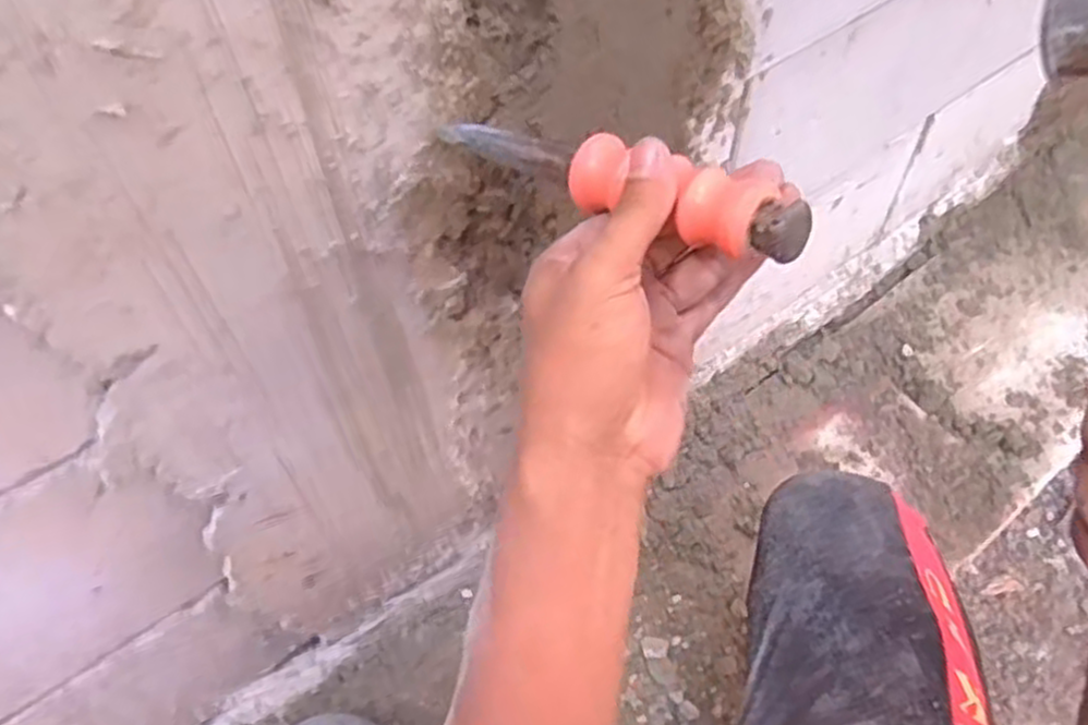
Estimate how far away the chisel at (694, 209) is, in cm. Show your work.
Edge pixels: (443, 140), (810, 212)
Real size ≈ 16.2 cm
Apparent size = √((810 − 443)² + (212 − 140)²) = 374 px
Focal length ≈ 830 px
Distance = focal length × real size ÷ apparent size = 830 × 16.2 ÷ 374 = 36.0 cm
